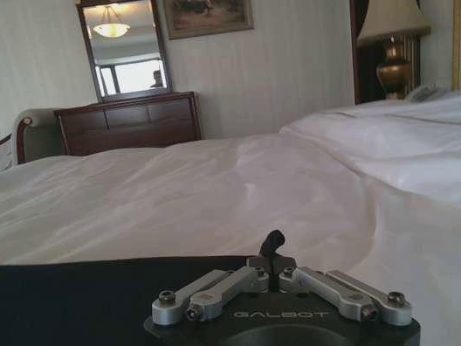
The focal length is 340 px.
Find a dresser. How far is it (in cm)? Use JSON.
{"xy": [162, 120], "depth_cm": 288.6}
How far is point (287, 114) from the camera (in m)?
3.461
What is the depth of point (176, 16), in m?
3.132
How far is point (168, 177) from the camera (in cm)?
77.1
